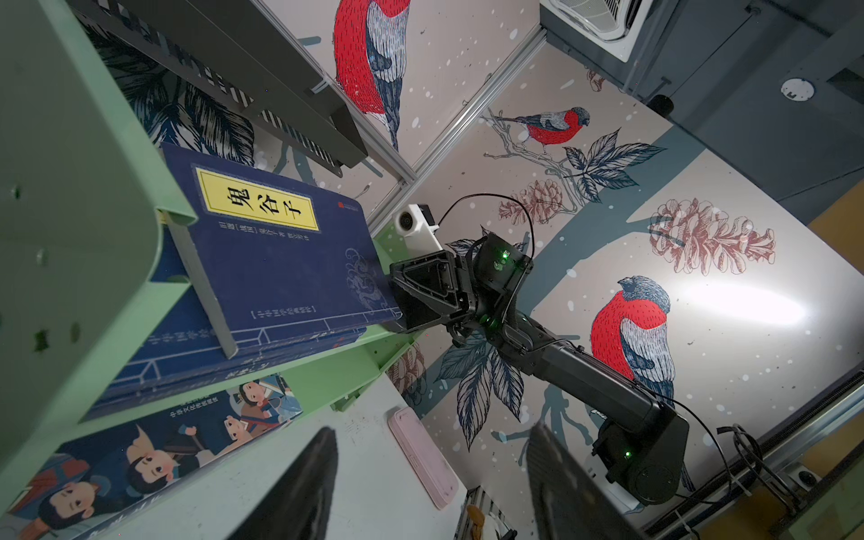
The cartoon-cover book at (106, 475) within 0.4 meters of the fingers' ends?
Yes

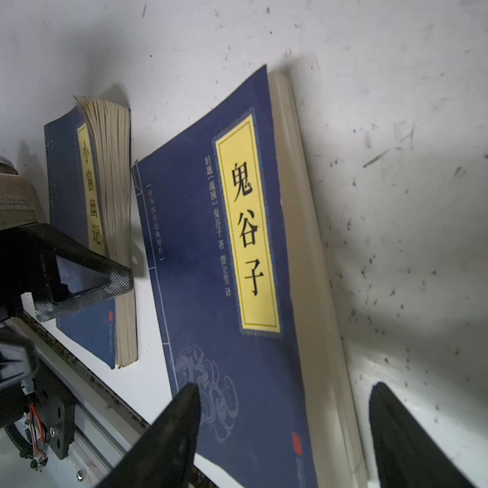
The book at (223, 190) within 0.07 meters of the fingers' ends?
No

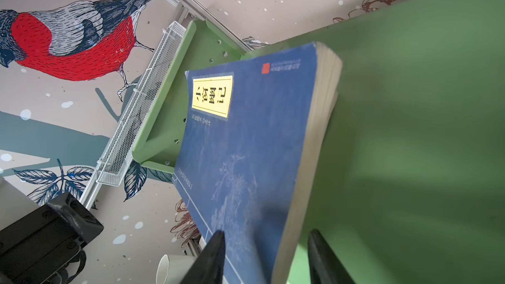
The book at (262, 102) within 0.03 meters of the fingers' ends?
No

